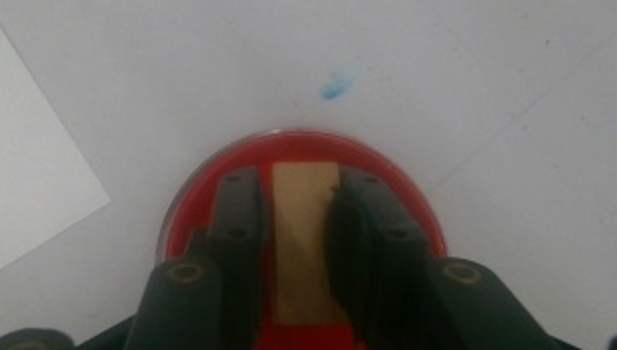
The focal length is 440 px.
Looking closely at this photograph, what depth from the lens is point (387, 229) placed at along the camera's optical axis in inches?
3.04

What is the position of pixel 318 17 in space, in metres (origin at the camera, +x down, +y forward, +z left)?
(-0.056, 0.160, -0.003)

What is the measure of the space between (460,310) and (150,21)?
0.435ft

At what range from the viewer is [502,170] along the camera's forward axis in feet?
0.508

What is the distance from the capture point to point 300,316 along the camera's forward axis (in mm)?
91

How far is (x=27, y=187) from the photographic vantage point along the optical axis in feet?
0.394

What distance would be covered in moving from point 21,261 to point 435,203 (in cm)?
12.5

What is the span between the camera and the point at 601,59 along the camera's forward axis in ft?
0.591

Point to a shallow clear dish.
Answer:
(189, 215)

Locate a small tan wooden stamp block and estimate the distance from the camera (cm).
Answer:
(304, 243), 9.4 cm

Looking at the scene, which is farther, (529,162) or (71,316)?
(529,162)

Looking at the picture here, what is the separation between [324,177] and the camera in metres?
0.097

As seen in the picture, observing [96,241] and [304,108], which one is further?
[304,108]

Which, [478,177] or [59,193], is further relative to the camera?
[478,177]

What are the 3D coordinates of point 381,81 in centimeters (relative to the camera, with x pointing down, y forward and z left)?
(-3.2, 15.7, -2.5)

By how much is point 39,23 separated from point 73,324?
9.8 centimetres

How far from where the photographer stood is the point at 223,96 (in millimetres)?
143

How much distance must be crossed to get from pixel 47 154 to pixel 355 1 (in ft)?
0.388

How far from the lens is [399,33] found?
165mm
